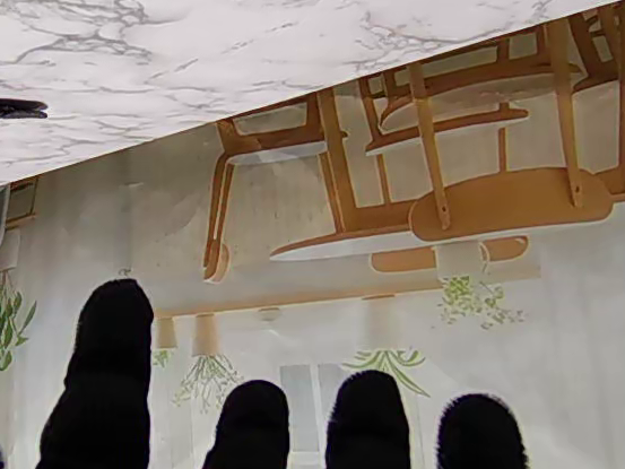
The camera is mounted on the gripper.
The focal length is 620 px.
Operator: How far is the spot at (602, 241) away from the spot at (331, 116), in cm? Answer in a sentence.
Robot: It's about 28.9 cm.
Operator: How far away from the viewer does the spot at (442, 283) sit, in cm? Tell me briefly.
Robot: Close to 65.1 cm.
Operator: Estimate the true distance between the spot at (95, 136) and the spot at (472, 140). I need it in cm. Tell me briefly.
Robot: Best guess: 37.5 cm.
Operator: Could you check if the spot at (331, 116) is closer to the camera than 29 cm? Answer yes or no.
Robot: No.
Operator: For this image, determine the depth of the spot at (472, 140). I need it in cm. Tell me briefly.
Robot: About 66.2 cm.
